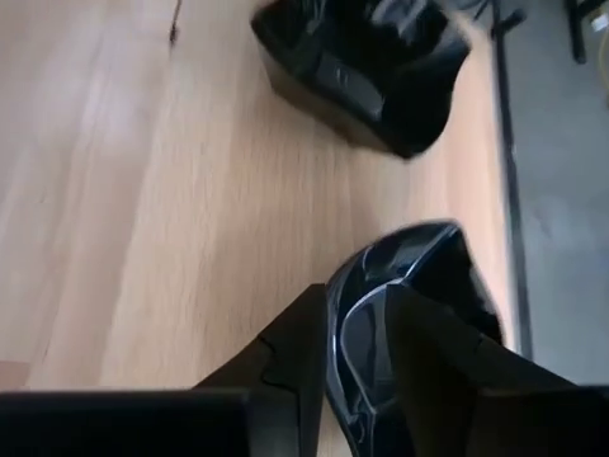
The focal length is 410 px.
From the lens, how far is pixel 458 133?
9.49 inches

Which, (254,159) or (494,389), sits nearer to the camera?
(494,389)

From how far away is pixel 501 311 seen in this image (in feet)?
0.72

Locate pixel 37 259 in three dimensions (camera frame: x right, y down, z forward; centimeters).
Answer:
(-16.6, 1.9, 26.0)

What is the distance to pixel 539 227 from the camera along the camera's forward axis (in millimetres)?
1937

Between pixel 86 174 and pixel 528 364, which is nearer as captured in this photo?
pixel 528 364

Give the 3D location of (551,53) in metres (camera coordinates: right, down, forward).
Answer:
(1.525, -1.078, 2.450)

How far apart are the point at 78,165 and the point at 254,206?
7.06 inches

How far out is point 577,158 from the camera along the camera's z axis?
2.25 meters

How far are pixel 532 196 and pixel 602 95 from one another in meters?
1.24

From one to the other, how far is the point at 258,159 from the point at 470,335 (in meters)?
0.13

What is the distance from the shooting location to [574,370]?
69.42 inches

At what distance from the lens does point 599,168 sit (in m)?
2.32

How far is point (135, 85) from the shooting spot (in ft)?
1.04

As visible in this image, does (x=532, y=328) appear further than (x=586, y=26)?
No

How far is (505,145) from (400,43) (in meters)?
2.07

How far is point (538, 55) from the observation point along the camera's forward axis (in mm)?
2380

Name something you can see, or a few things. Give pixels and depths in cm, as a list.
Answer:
- glossy black mini plate (418, 269): 16.6 cm
